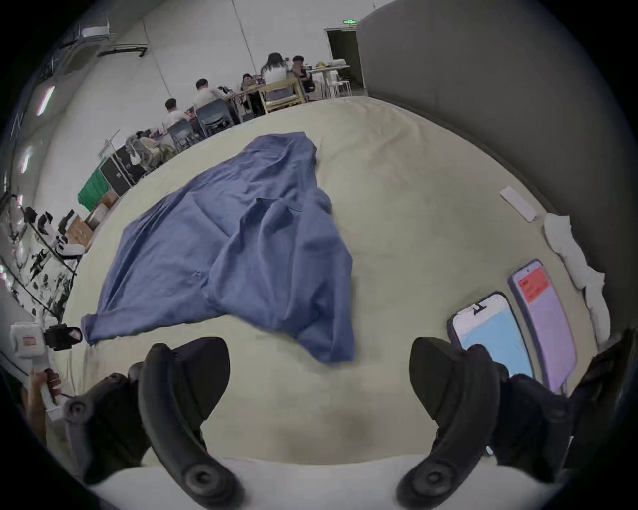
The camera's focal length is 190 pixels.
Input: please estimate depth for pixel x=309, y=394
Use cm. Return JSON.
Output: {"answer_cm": 13.7}
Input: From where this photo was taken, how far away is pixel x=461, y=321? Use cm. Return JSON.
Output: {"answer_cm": 13.7}
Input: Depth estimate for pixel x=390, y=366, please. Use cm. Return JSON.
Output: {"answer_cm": 13.9}
